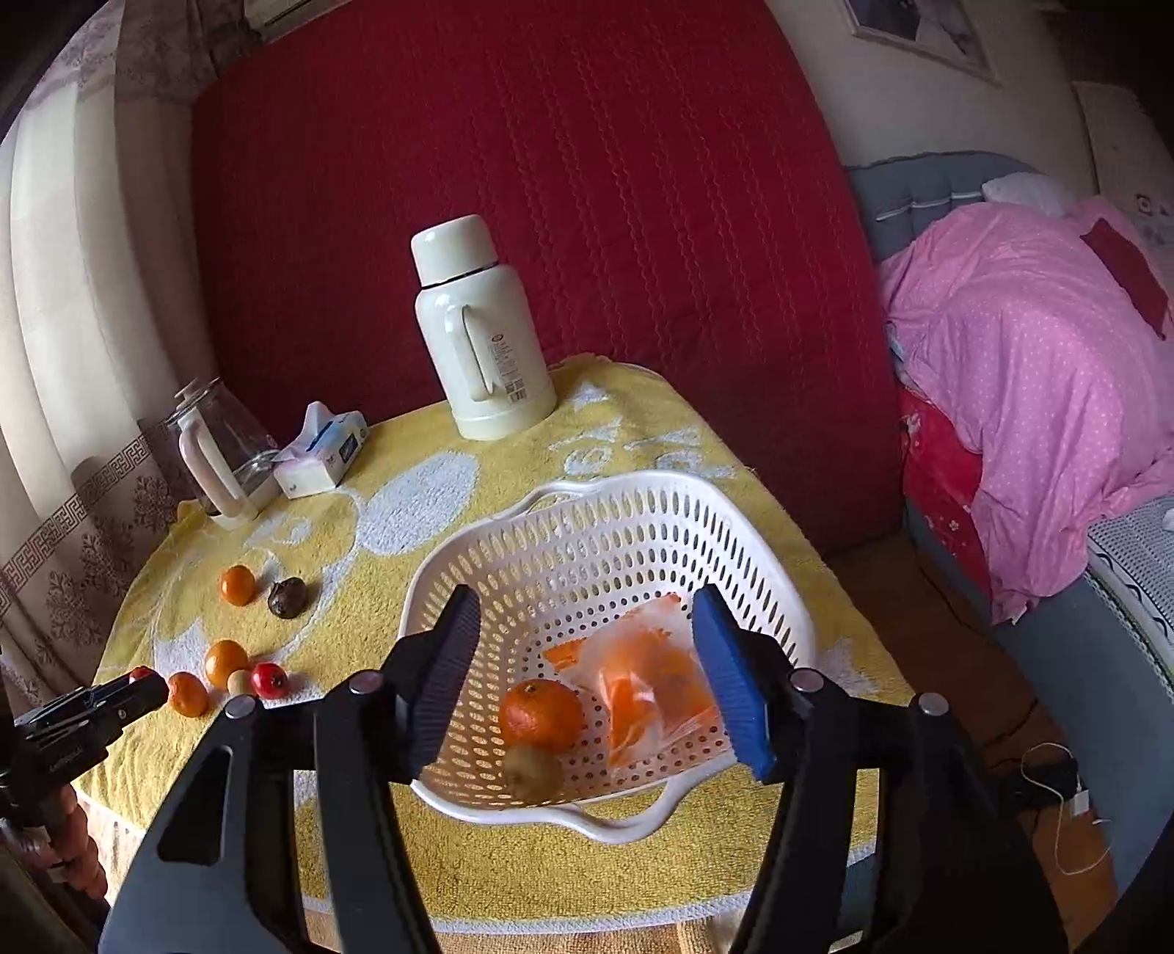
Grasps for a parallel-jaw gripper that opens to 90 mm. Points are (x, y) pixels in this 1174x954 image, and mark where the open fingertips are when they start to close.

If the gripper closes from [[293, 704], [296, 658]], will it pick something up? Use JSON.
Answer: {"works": false, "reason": "slips"}

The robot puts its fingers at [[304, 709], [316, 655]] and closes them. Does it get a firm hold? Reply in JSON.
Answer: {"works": false, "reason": "misses"}

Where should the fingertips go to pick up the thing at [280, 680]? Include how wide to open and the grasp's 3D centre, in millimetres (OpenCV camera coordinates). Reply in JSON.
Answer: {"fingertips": [[270, 713], [282, 663]], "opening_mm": 48, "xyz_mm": [-222, 150, 249]}

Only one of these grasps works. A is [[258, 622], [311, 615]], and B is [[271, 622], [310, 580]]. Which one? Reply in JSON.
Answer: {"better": "B", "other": "slips"}

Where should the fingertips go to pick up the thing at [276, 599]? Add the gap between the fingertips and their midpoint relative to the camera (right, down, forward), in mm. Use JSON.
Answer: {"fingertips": [[258, 632], [325, 571]], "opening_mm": 88, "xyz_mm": [-255, 105, 328]}

